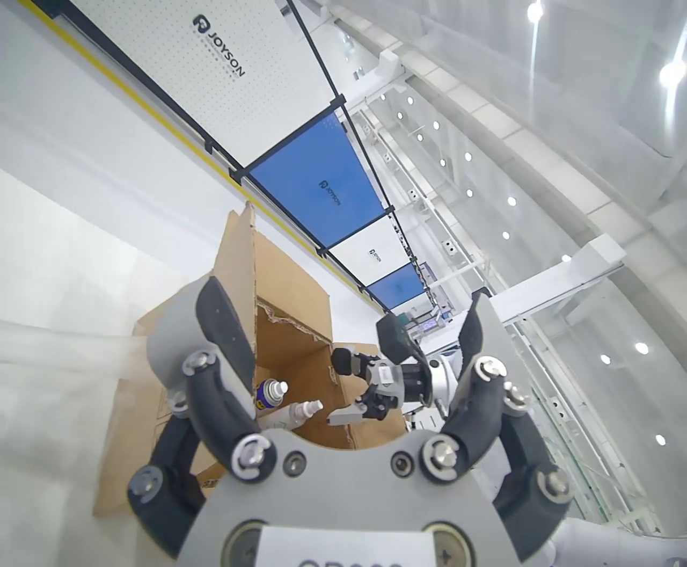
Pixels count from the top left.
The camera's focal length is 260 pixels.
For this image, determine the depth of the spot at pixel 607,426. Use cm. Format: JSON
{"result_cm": 629.4}

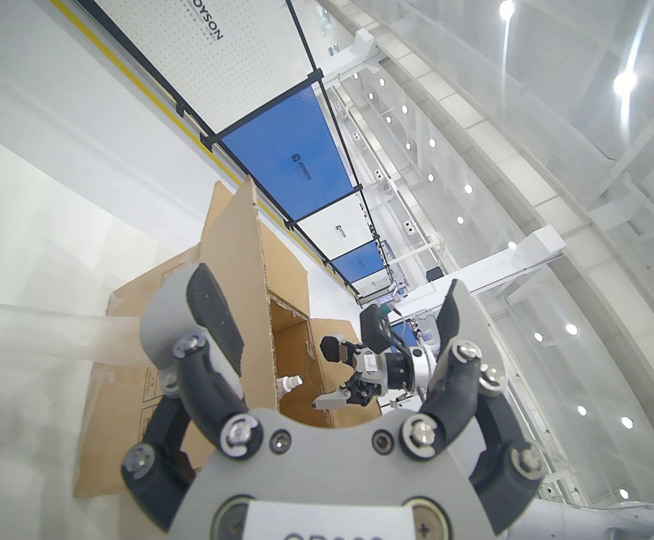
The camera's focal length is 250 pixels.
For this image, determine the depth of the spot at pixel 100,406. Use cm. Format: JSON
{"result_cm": 23.5}

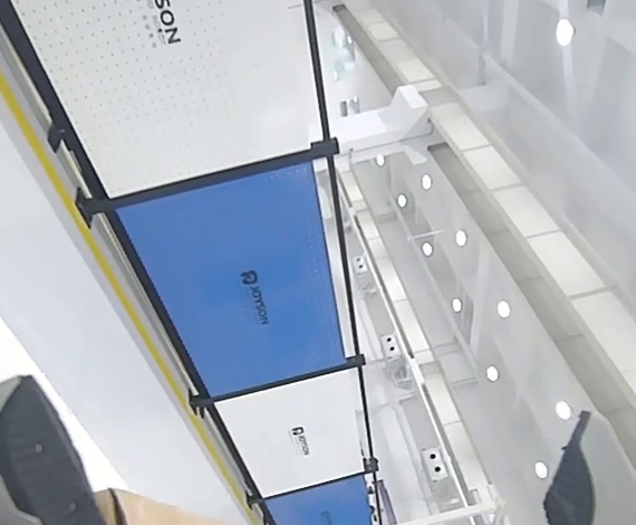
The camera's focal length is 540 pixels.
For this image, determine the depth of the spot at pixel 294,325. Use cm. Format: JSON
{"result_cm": 310.0}

